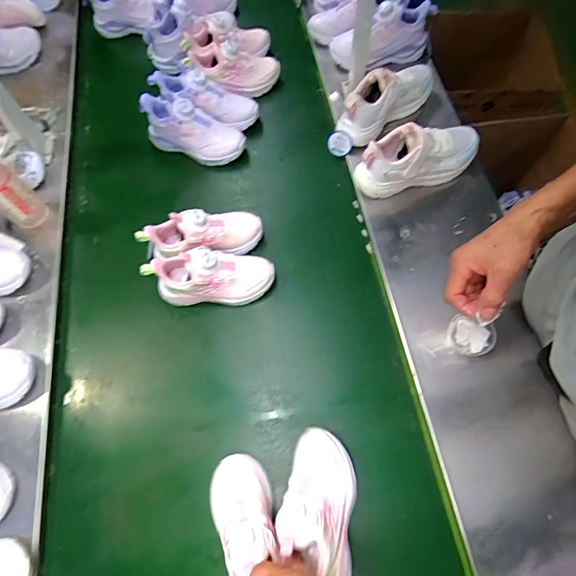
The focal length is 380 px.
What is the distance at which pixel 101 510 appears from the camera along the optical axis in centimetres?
55.1

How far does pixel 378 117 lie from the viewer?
71.0 cm

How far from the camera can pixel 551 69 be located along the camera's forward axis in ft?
4.300

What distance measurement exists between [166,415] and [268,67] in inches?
28.72

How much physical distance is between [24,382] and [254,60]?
2.430ft

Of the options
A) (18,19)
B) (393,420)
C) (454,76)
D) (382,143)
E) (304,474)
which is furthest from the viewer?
(454,76)

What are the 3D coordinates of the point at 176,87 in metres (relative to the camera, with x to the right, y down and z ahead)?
(-0.231, -0.416, 0.795)

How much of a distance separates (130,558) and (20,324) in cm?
41.1

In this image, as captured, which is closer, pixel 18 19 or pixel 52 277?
pixel 52 277

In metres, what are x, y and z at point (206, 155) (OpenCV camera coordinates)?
(-0.164, -0.268, 0.775)

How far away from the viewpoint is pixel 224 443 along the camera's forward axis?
1.930ft

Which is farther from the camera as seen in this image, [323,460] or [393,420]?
[393,420]

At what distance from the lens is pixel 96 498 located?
1.831 feet

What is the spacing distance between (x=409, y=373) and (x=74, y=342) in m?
0.565

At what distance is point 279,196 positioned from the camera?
762mm

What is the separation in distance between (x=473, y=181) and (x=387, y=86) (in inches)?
8.98

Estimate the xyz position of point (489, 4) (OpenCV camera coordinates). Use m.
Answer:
(0.619, -0.872, 1.182)

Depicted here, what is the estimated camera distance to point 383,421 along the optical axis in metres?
0.591

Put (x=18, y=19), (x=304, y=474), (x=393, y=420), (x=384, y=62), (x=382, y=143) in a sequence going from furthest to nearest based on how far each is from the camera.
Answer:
(x=18, y=19), (x=384, y=62), (x=382, y=143), (x=393, y=420), (x=304, y=474)

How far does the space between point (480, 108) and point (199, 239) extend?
3.060ft

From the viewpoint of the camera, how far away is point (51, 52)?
101.2 cm

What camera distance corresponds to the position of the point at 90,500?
0.557 metres

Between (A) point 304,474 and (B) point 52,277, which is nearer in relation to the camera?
(A) point 304,474
